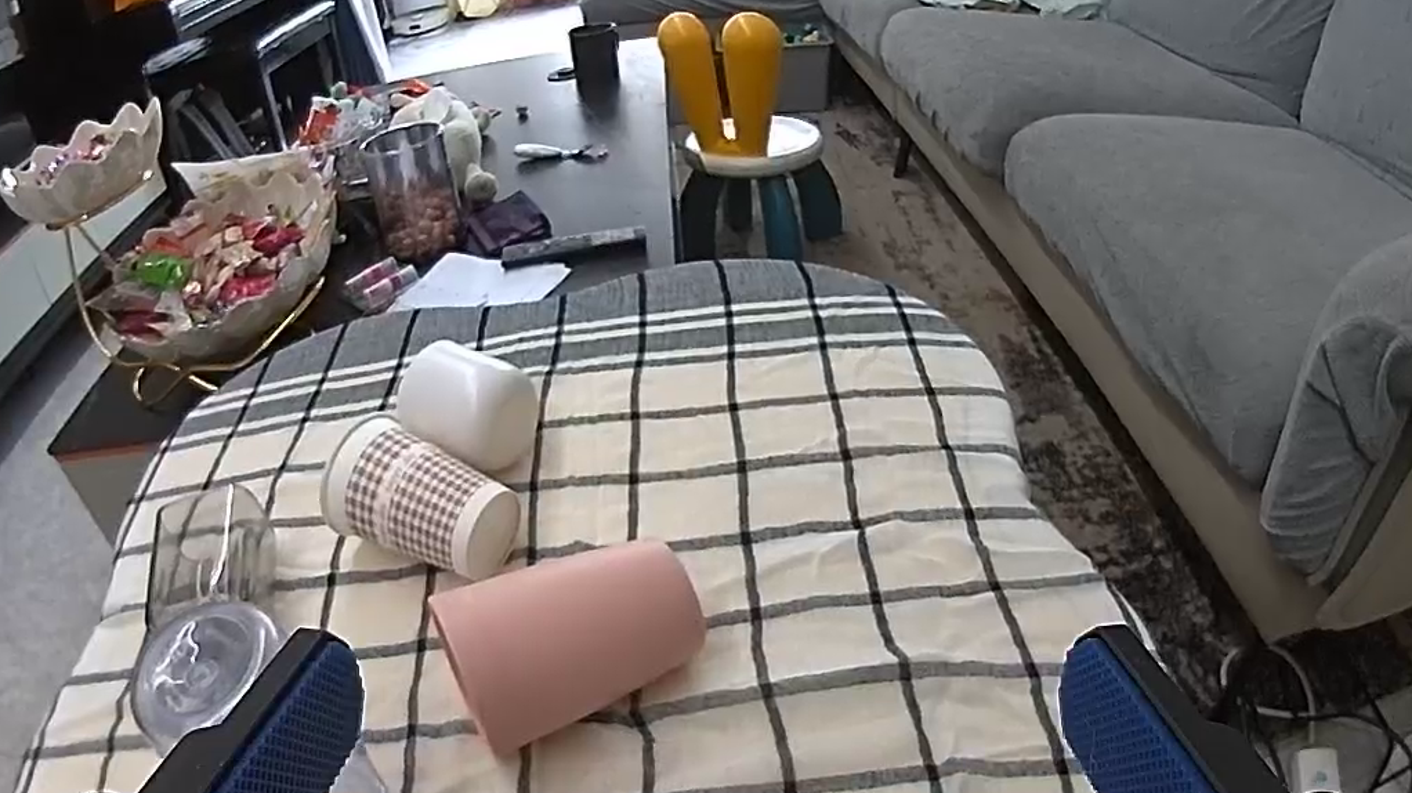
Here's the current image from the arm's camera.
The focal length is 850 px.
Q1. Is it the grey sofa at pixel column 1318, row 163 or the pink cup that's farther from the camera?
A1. The grey sofa.

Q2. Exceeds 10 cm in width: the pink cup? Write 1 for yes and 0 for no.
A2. 0

